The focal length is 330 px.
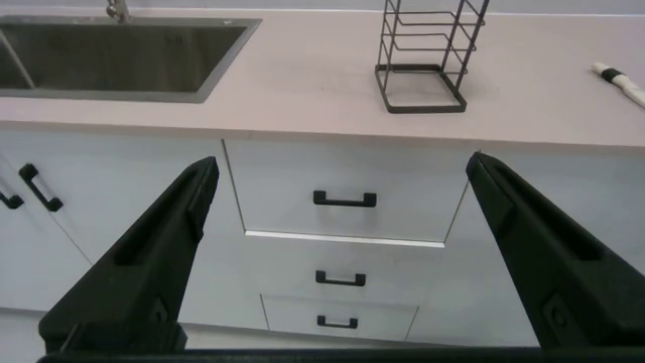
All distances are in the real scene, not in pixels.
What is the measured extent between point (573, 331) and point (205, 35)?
34.79 inches

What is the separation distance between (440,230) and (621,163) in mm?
262

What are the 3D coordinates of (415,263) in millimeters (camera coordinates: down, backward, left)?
(145, -632, -180)

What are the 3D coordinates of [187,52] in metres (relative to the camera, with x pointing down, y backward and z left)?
(-0.337, -0.810, 0.332)

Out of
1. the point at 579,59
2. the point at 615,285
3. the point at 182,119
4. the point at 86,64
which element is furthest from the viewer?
the point at 86,64

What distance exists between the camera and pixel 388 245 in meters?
0.602

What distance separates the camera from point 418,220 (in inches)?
21.98

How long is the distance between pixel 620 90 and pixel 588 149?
0.708ft

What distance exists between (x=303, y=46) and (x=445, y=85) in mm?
308

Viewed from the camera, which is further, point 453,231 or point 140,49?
point 140,49

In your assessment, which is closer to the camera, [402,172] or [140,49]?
[402,172]

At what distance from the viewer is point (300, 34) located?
2.420 ft

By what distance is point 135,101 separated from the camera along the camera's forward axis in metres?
0.500

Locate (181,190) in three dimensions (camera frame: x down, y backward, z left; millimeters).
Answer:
(1, -108, 46)

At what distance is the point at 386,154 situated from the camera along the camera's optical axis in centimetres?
47.1

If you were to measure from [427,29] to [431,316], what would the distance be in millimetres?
680

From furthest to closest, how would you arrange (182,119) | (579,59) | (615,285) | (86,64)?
1. (86,64)
2. (579,59)
3. (182,119)
4. (615,285)

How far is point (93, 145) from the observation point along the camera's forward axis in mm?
496

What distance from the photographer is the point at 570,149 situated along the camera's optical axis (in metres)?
0.431

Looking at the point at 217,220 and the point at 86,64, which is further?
the point at 86,64

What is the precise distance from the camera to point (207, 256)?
0.668 meters

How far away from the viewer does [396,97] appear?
50.8 cm

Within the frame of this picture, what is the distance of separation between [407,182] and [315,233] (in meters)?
0.196
